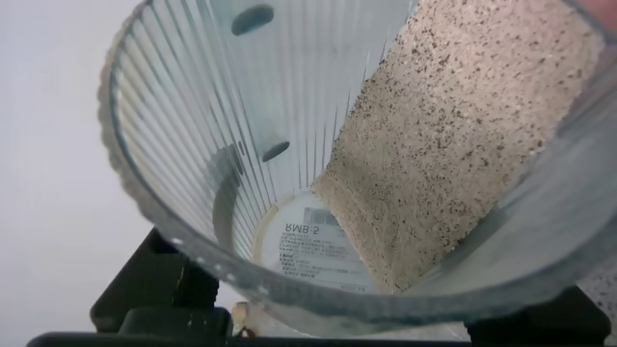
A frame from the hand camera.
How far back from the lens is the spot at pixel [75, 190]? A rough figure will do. ~11 in
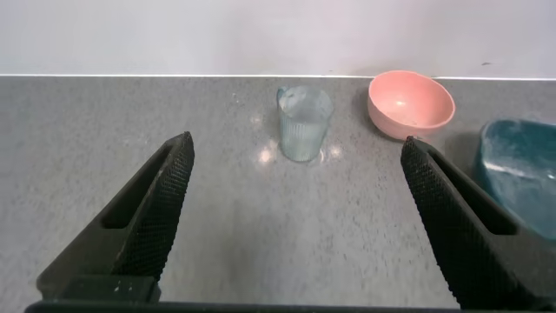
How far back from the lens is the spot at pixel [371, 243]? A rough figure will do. ~16 in
